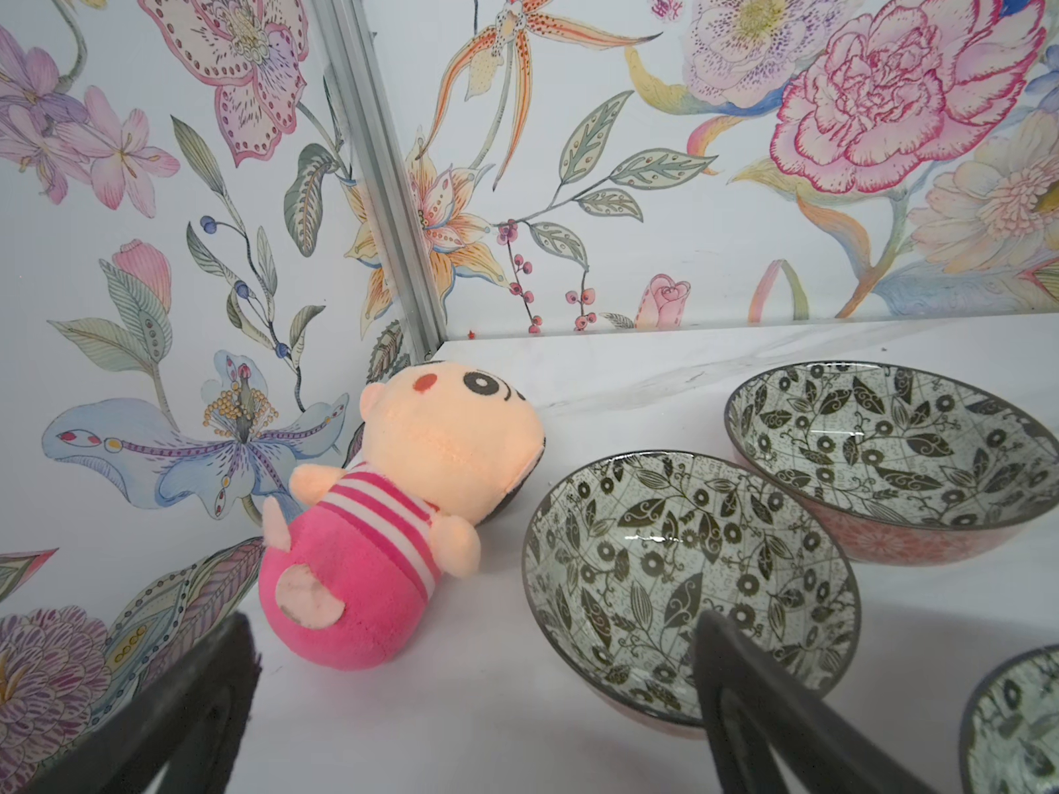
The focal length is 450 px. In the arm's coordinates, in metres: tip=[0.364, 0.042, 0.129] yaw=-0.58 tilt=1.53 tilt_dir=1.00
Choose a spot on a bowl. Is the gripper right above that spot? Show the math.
Bowl: at (924, 470)
Where the gripper would land: below the image
Offset right in the image ≈ 0.214 m
Offset up in the image ≈ 0.119 m
Image right, in the arm's axes = (cos(yaw), sin(yaw)) = (cos(-0.58), sin(-0.58)) = (0.836, -0.548)
Image up, in the arm's axes = (-sin(yaw), cos(yaw)) = (0.548, 0.836)
Move = offset right * image right + offset up * image up = 0.214 * (0.836, -0.548) + 0.119 * (0.548, 0.836) = (0.244, -0.018) m
Goal = tip + move = (0.364, 0.042) + (0.244, -0.018) = (0.608, 0.024) m
Length of the move = sqrt(0.244^2 + (-0.018)^2) = 0.245 m
Lined up (within 0.02 m)? 0.245 >= 0.02, so no
